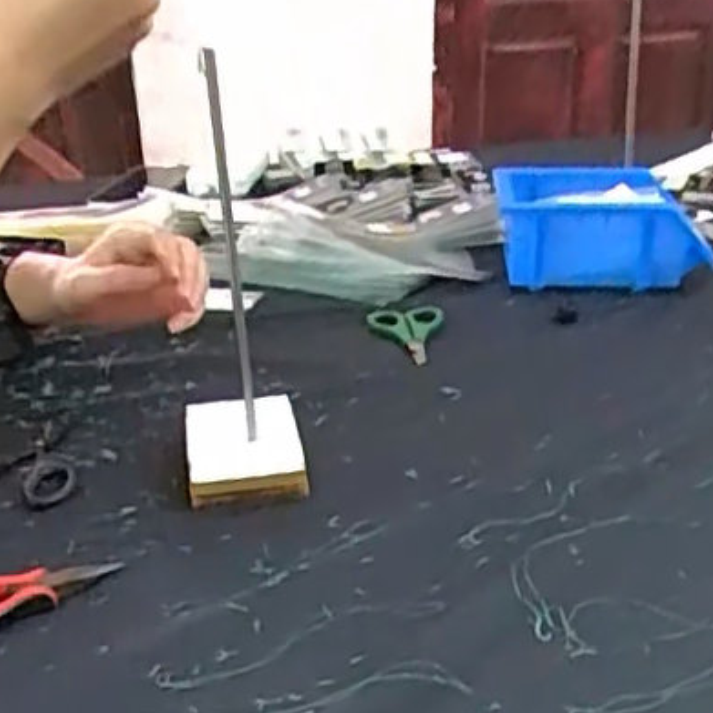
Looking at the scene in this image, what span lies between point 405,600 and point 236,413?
7.73 inches

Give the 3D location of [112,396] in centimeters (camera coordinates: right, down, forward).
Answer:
(-17.4, 2.9, 73.7)

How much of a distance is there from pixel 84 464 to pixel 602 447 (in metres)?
0.329

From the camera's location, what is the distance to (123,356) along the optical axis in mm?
781

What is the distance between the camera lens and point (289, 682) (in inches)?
18.51

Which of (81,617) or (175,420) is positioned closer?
(81,617)

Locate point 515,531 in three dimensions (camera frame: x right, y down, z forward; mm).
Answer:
(88, 98, 573)

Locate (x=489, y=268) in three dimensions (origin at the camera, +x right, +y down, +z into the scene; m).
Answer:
(0.124, -0.081, 0.975)

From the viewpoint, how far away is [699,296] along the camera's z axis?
2.958 feet

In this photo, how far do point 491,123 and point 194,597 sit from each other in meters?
2.103

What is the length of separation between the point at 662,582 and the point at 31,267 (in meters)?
0.469

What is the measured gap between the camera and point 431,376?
2.479ft

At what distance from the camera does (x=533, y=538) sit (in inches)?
22.19

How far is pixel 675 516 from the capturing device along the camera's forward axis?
0.587 m

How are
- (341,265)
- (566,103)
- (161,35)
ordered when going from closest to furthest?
(341,265) < (161,35) < (566,103)

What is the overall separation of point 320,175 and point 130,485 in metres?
0.551

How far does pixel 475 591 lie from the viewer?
1.731 feet

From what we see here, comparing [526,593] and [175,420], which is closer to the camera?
[526,593]

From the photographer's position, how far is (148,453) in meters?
0.651

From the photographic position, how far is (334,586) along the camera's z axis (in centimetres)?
53.1

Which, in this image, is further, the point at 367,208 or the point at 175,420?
the point at 367,208

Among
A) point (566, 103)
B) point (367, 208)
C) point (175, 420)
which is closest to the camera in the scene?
point (175, 420)

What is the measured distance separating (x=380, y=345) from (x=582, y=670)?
38.2 cm
